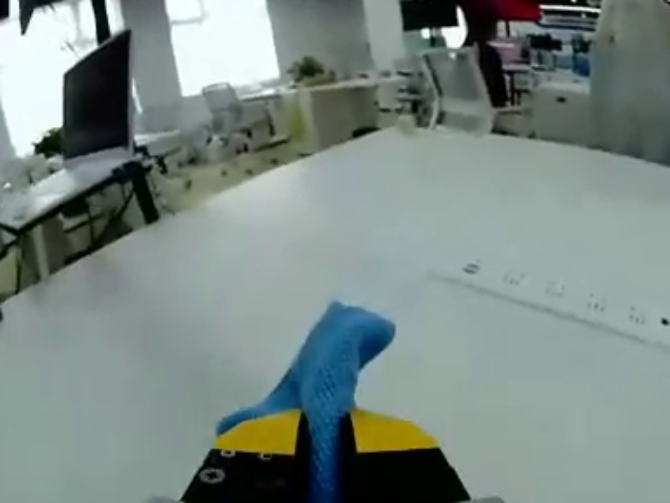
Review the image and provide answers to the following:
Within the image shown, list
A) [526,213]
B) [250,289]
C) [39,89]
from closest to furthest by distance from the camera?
[250,289], [526,213], [39,89]

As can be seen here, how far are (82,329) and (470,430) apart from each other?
37.7 centimetres

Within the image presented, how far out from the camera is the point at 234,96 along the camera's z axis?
3804mm

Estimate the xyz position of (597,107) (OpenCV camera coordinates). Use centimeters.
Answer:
(62.0, -33.0, 65.1)

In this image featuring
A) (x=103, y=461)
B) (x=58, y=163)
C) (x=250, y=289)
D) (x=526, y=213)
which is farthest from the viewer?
(x=58, y=163)

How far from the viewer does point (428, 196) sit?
520 mm

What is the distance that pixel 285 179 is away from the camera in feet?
2.257

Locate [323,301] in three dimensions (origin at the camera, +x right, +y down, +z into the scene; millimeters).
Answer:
(-10, 45, 329)

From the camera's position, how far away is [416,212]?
1.559 feet

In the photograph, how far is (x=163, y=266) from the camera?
1.418ft

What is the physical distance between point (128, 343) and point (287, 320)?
15.5 cm

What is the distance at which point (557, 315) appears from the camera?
0.263 m

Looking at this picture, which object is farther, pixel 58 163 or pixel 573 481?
pixel 58 163

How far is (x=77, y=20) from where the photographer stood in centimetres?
287.1

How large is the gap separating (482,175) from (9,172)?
2759mm

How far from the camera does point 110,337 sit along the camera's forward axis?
0.309m

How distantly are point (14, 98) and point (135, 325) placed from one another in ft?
14.300

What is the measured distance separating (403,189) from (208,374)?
405mm

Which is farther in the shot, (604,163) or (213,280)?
(604,163)

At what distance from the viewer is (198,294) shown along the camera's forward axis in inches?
14.38

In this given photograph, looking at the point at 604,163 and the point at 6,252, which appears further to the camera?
the point at 6,252

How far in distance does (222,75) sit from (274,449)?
5.373 metres

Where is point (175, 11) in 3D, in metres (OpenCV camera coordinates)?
(-2.069, -3.227, 3.818)
